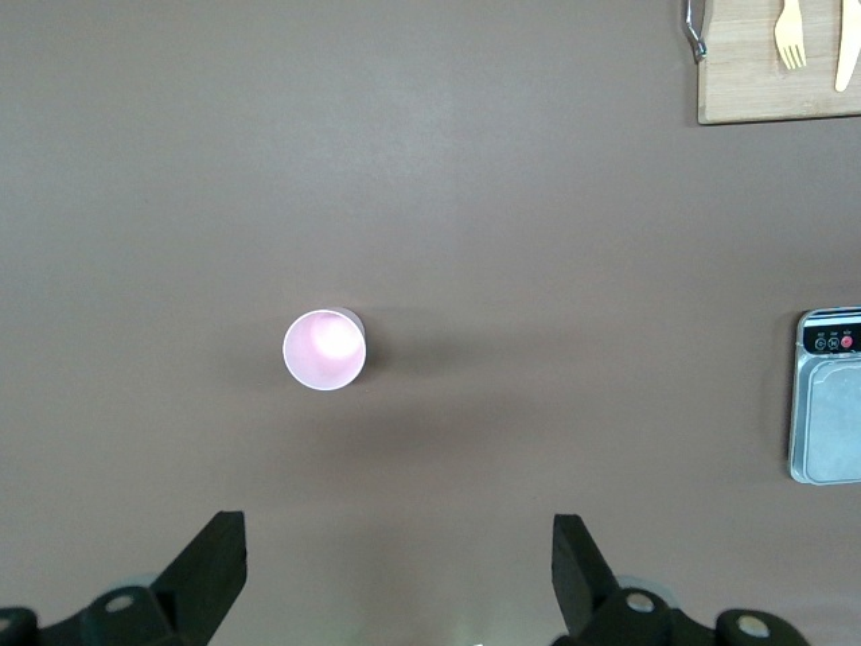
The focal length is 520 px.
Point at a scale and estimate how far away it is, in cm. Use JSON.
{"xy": [826, 393], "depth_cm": 55.4}
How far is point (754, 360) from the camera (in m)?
0.58
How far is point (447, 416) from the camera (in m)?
0.58
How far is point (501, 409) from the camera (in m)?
0.58
